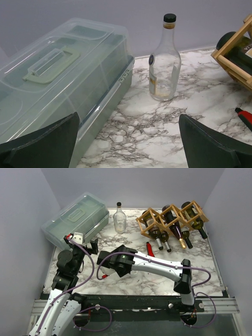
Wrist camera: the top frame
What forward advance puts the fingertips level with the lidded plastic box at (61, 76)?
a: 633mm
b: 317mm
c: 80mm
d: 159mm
d
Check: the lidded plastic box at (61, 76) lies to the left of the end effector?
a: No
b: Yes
b
